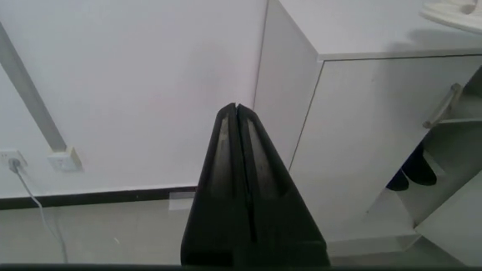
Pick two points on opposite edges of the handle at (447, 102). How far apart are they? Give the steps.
Actual size ≈ 9.0 cm
Endpoints: (428, 128), (461, 86)
Apparent size = √((461 − 428)² + (128 − 86)²) = 53 px
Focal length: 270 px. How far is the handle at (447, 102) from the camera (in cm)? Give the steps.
Distance from the camera = focal length × actual size ÷ apparent size = 270 × 9.0 ÷ 53 = 45.8 cm
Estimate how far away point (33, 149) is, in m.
0.846
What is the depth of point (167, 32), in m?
0.622
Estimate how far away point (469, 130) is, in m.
0.696
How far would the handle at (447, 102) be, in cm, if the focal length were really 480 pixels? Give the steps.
Distance from the camera = focal length × actual size ÷ apparent size = 480 × 9.0 ÷ 53 = 81.5 cm
